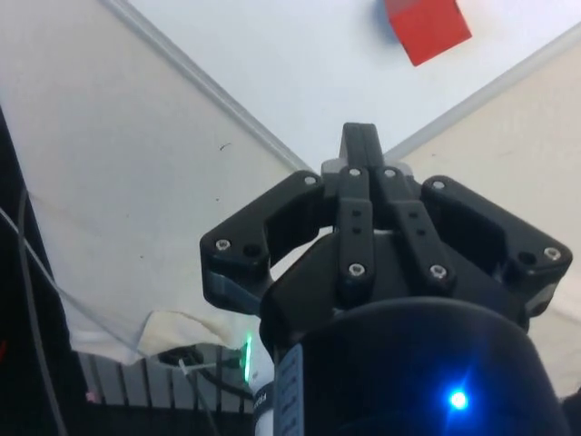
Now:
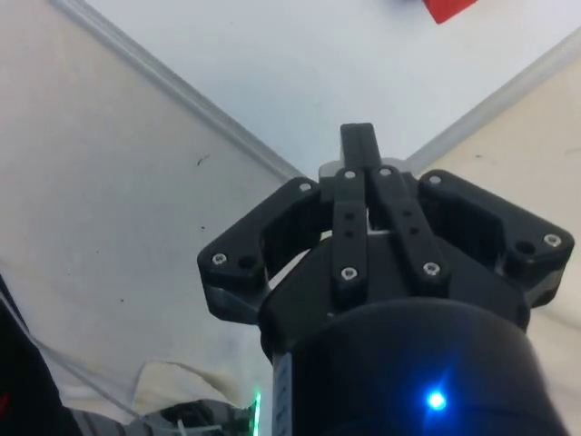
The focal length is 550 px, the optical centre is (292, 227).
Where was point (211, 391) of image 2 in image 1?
[209, 335]
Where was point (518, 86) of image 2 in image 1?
[466, 106]
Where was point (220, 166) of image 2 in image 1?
[238, 152]
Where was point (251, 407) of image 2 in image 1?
[242, 348]
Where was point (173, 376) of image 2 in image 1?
[176, 323]
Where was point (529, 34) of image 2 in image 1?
[475, 71]
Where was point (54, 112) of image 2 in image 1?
[111, 104]
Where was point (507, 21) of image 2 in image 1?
[460, 60]
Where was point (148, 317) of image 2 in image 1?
[161, 272]
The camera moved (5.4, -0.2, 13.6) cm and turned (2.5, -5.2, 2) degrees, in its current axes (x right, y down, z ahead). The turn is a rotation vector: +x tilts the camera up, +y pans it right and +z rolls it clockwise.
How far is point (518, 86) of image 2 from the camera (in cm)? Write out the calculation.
Same point in image 1: (466, 106)
Lens distortion: small
With the camera's turn undone = (466, 106) rotated by (-2.5, 5.2, -2) degrees = (517, 120)
Shift in y = 120 − 86 = 34 px
Pixels from centre = 120 − 227 = -107 px
Depth = (focal length × move down − pixels from centre × move ahead) / shift = (550 × (-0.2) − (-107) × 13.6) / 34 = (-110 − (-1455.2)) / 34 = 1345.2 / 34 = 39.6 cm
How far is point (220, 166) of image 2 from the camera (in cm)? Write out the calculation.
Same point in image 1: (238, 152)
Lens distortion: small
With the camera's turn undone = (238, 152) rotated by (-2.5, 5.2, -2) degrees = (286, 178)
Shift in x = 286 − 220 = 66 px
Pixels from centre = 286 − 292 = -6 px
Depth = (focal length × move right − pixels from centre × move ahead) / shift = (550 × 5.4 − (-6) × 13.6) / 66 = (2970 − (-81.6)) / 66 = 3051.6 / 66 = 46.2 cm
